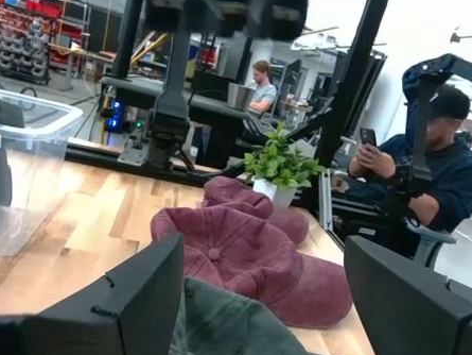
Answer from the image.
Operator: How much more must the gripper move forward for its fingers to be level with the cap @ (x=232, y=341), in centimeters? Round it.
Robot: 13 centimeters.
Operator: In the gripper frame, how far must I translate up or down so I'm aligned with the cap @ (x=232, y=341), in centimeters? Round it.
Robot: Down 16 centimeters.
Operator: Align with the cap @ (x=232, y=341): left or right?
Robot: Left.
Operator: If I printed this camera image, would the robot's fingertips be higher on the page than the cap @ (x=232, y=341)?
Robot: Yes.
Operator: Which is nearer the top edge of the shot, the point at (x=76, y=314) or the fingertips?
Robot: The fingertips.
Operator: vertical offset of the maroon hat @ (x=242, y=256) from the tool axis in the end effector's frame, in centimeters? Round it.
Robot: Down 20 centimeters.
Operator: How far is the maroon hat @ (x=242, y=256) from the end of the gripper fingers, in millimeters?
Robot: 375 millimeters.
